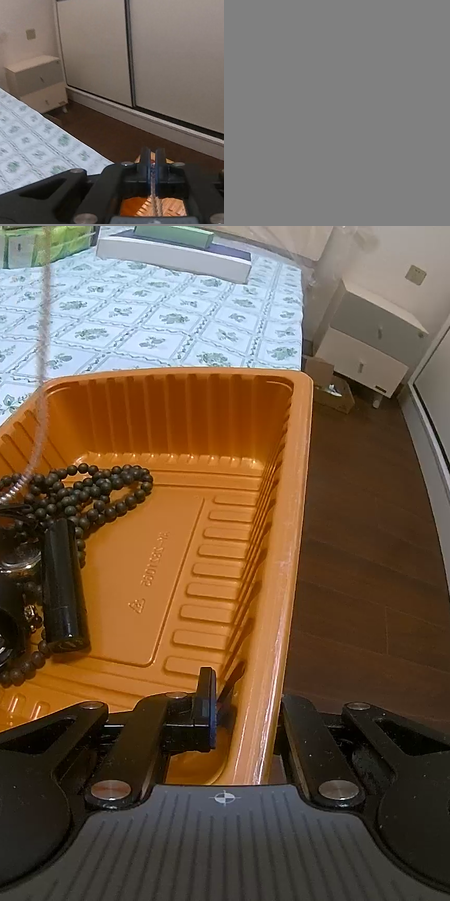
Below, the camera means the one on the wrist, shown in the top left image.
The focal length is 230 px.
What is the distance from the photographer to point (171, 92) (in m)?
1.335

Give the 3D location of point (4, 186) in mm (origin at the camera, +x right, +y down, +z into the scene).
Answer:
(-264, 180, 498)

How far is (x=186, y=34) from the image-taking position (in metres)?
1.111

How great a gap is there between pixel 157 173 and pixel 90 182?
0.104ft

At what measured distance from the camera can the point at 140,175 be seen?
0.337 ft

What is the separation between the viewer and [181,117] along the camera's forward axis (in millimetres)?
1359

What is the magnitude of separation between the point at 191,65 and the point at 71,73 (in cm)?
117.8

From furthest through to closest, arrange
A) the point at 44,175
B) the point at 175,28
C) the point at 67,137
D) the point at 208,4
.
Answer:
1. the point at 175,28
2. the point at 208,4
3. the point at 67,137
4. the point at 44,175

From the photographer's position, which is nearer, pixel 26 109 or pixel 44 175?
pixel 44 175

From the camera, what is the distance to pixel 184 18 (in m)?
1.079

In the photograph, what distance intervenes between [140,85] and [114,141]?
395 mm

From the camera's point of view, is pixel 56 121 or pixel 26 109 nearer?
pixel 26 109

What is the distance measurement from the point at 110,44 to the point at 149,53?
1.076 feet

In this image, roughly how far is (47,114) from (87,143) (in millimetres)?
474

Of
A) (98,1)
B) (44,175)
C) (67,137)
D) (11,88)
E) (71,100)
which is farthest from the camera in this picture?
(71,100)

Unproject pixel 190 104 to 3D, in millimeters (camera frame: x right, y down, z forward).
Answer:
(443, -44, 1270)

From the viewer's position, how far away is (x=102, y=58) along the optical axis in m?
1.668

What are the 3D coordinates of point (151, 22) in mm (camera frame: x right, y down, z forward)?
(212, -506, 1243)

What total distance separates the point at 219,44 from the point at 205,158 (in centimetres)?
64.3

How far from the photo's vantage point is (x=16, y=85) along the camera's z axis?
1586mm

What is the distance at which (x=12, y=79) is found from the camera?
1.625m

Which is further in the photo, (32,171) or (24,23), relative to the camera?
(24,23)

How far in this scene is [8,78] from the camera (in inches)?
67.18
